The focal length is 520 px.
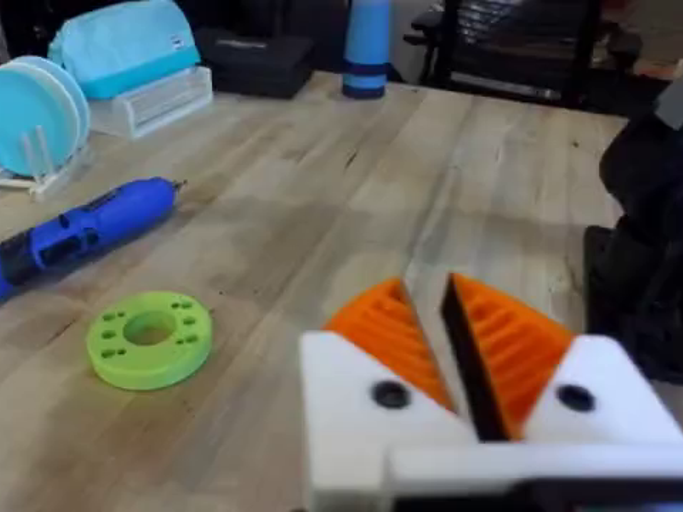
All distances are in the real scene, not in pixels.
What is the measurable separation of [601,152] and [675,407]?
459 mm

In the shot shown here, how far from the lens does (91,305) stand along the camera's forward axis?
0.421 m

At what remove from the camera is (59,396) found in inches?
13.56

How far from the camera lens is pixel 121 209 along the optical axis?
0.473 metres

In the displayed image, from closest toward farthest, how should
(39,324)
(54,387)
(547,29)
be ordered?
(54,387)
(39,324)
(547,29)

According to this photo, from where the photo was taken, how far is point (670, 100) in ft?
1.277

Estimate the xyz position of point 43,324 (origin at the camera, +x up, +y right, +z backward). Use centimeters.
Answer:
(-5.5, -23.9, -39.9)

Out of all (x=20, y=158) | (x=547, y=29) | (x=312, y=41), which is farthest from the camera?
(x=547, y=29)

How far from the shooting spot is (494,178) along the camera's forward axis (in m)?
0.661

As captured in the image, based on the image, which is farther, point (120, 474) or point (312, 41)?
point (312, 41)

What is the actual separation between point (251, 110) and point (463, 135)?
0.326m

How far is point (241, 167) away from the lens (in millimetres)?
645

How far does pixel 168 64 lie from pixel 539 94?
137.1 cm

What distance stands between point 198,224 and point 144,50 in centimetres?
32.8

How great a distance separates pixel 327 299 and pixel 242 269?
0.087 metres

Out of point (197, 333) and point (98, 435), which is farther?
point (197, 333)

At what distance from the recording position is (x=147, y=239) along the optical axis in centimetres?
50.4

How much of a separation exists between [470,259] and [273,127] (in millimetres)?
382

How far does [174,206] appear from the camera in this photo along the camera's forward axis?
558 millimetres

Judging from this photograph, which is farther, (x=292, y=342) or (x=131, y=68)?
(x=131, y=68)

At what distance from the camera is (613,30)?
1.716m

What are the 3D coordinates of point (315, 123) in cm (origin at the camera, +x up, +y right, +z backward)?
(20.0, -4.0, -77.9)

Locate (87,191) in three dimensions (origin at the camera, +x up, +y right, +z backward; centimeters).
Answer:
(7.4, -29.0, -57.3)
